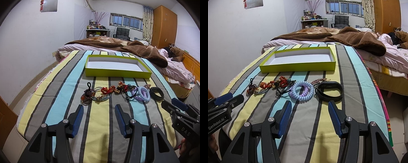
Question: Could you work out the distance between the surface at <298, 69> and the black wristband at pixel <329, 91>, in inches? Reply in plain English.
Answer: Straight-line distance, the surface at <298, 69> to the black wristband at pixel <329, 91>: 5.1 in.

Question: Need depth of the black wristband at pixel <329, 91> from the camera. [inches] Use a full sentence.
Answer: The black wristband at pixel <329, 91> appears at a camera distance of 8.2 in.

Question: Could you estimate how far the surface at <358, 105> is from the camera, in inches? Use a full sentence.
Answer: Judging by eye, the surface at <358, 105> is 6.4 in from the camera.

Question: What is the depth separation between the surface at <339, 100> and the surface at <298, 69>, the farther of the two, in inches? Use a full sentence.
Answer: Relative to the surface at <339, 100>, the surface at <298, 69> is further back by 3.9 in.

